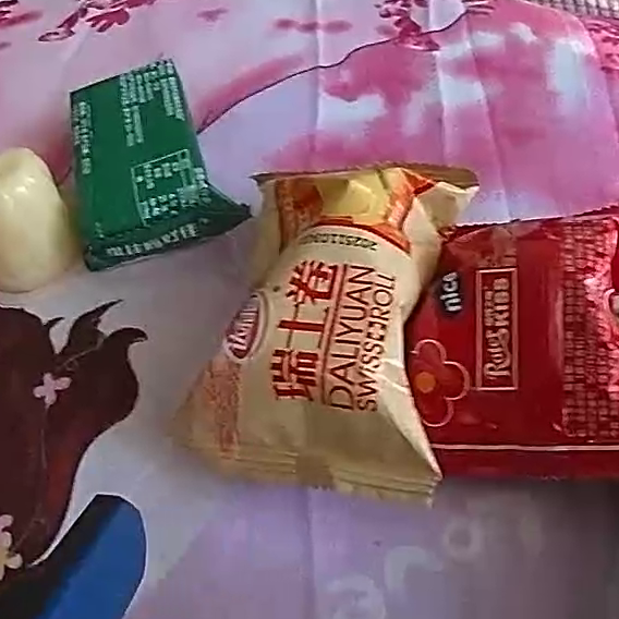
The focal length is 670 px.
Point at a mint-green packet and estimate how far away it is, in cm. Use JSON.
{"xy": [146, 194], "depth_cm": 18.3}
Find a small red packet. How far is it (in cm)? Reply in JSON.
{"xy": [528, 372], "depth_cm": 14.7}
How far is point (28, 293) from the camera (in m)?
0.185
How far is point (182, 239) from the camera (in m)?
0.195
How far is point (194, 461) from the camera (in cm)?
16.2
